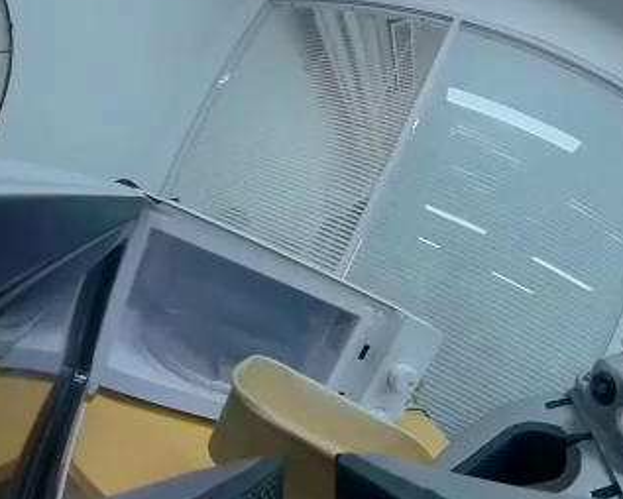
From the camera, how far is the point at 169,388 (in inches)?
12.36

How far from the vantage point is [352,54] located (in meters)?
1.365

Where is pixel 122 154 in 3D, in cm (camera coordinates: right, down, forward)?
(-95.7, -52.5, 139.1)

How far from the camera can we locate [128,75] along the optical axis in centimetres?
130.0

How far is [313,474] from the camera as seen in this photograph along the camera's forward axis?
119mm

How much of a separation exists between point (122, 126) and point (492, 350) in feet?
6.342

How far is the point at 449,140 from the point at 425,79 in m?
0.317

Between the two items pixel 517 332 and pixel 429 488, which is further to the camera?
pixel 517 332

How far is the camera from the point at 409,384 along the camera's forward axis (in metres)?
0.365

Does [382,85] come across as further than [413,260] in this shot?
Yes

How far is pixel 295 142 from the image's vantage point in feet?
4.435

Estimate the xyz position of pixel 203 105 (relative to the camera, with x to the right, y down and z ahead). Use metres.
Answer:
(-0.589, -0.822, 1.581)

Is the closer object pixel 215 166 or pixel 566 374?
pixel 566 374

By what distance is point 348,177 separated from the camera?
1.235 m

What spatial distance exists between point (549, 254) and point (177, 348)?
47.53 inches

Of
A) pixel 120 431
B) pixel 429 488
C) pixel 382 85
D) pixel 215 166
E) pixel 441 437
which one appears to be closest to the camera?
pixel 429 488

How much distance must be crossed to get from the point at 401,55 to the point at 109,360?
1.573 meters

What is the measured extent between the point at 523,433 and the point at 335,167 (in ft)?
4.021

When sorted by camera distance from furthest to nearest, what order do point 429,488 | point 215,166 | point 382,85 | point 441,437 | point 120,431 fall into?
point 215,166
point 382,85
point 441,437
point 120,431
point 429,488

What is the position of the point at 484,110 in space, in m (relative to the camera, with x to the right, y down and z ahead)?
(0.699, -0.594, 1.114)

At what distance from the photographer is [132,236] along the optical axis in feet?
0.927

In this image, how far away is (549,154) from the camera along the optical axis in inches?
39.46

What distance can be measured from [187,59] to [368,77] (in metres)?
0.970
